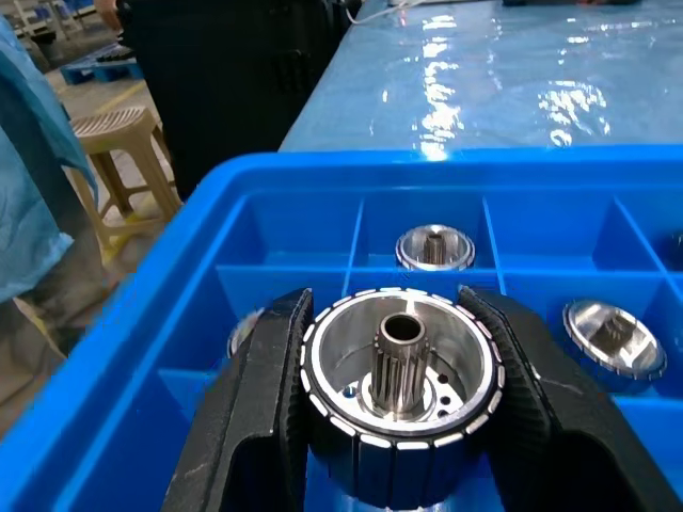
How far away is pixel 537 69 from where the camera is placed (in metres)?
0.433

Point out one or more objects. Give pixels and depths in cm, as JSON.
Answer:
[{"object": "silvery roller", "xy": [400, 394], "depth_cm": 7.2}]

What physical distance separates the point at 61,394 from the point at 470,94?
0.398m

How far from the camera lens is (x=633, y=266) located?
16.4 centimetres

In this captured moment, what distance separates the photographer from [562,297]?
0.153 metres

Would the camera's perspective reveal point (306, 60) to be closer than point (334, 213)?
No

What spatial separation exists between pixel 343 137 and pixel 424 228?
0.182 metres

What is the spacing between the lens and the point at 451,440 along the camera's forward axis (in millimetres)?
64

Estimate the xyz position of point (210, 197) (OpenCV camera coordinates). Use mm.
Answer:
(-54, -26, 182)

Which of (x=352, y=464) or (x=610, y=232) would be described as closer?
(x=352, y=464)

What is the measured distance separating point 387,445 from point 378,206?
0.142m

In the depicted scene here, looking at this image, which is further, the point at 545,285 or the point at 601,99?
the point at 601,99

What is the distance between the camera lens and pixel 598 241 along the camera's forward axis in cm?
18.6

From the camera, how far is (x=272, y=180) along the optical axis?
196 mm

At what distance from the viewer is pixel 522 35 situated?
54.0 cm

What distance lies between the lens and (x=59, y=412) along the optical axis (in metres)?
0.106

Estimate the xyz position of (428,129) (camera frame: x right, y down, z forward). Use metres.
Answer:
(0.077, -0.106, 0.344)

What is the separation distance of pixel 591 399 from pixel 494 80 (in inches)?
16.90
